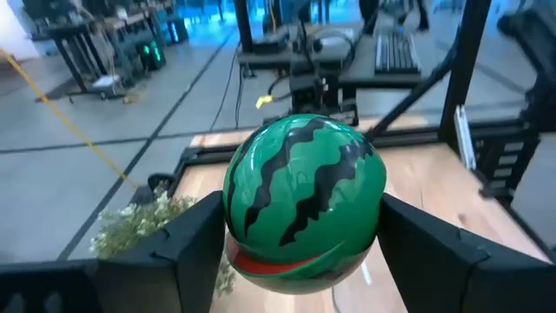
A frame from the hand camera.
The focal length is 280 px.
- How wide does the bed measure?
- I can't spot any bed.
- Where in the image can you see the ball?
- (304, 202)
